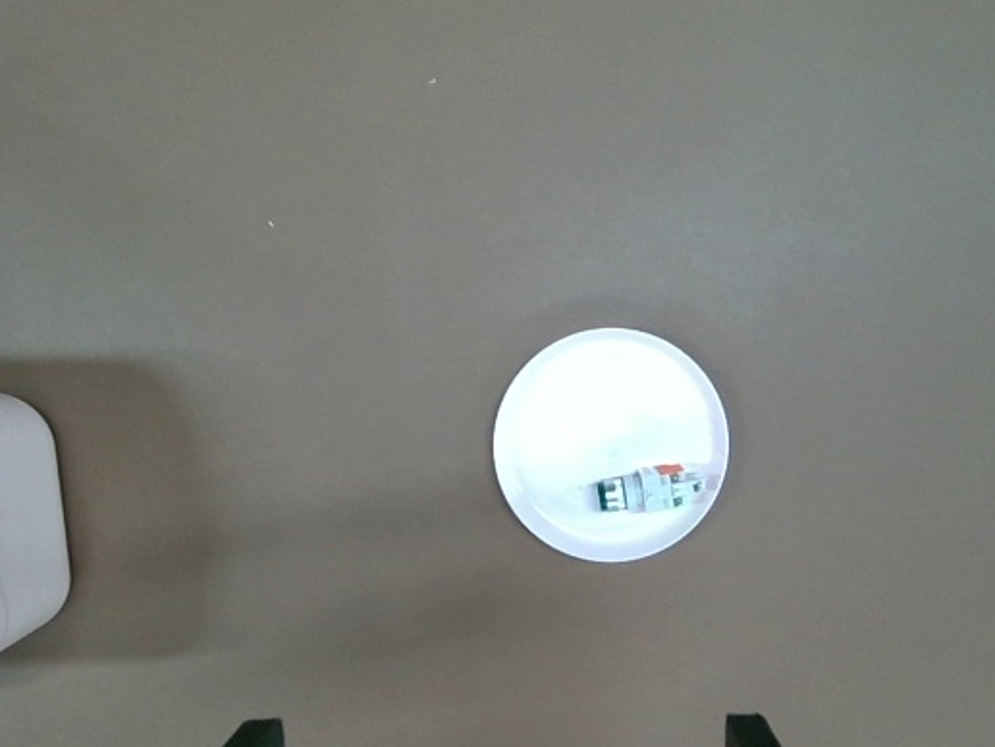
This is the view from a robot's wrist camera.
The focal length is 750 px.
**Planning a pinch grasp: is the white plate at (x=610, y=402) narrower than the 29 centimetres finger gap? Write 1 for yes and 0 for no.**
1

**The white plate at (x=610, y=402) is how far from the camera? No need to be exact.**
About 59 centimetres.

